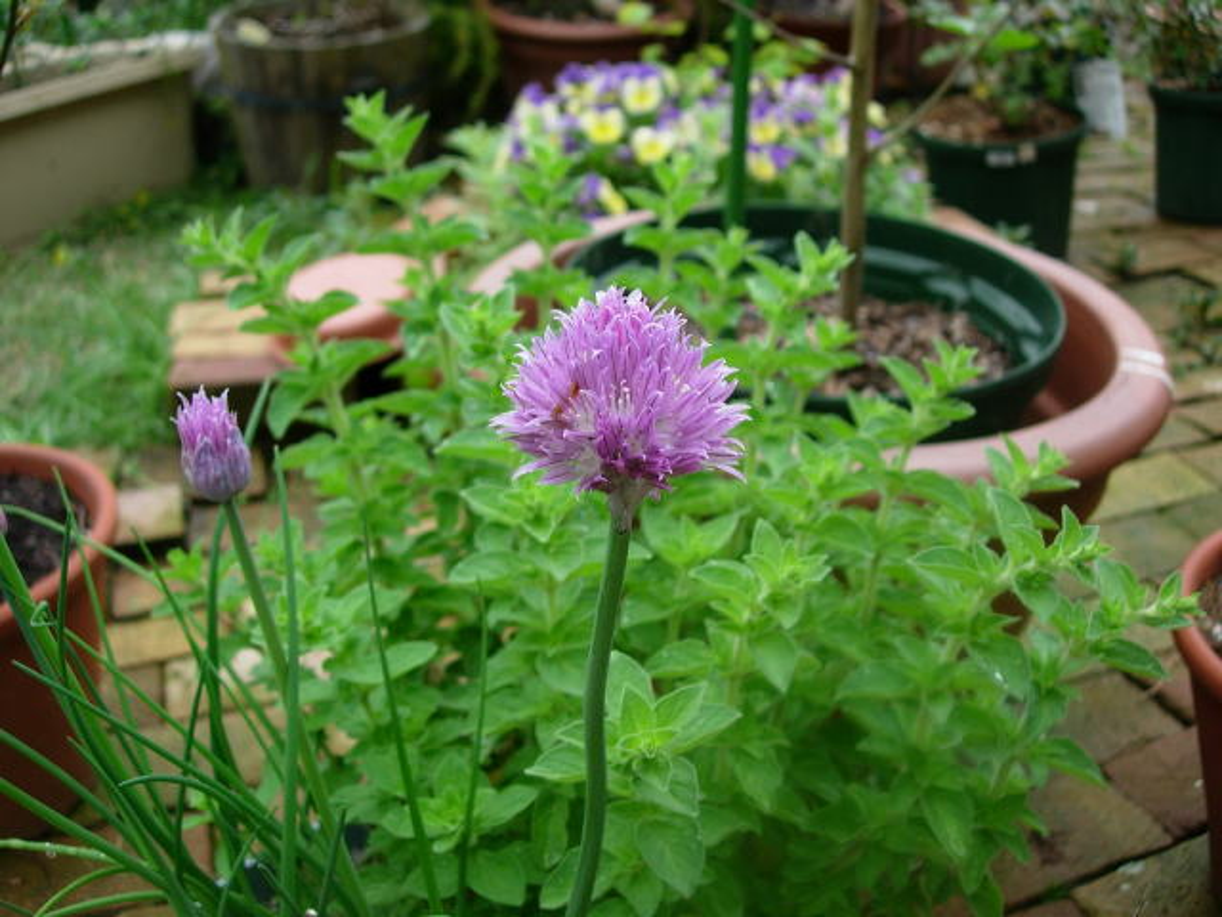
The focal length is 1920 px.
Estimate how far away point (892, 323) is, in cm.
138.5
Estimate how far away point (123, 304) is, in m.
1.78
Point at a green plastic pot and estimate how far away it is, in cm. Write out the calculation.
Position in the image: (907, 279)
Opposite edges: (594, 241), (1060, 341)
Size in the image = √((1060 - 594)² + (341 - 241)²) = 477 px
True size ≈ 34.2 cm
Depth = focal length · true size / size in the image = 1920 · 34.2 / 477 = 137.7 cm
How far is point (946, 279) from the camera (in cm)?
140.0
